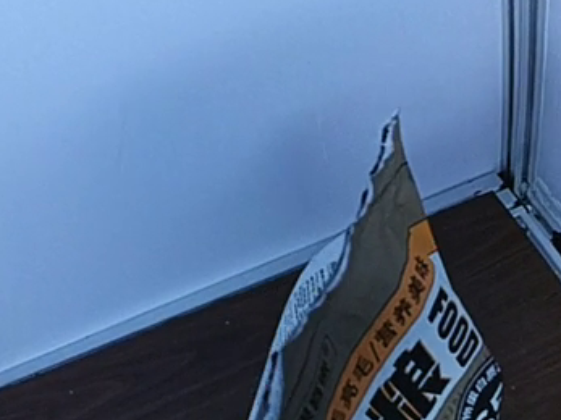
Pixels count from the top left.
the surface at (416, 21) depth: 449 millimetres
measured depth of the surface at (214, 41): 416 millimetres
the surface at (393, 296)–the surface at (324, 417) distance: 58 millimetres
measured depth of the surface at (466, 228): 545 millimetres
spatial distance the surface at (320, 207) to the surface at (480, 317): 194 millimetres
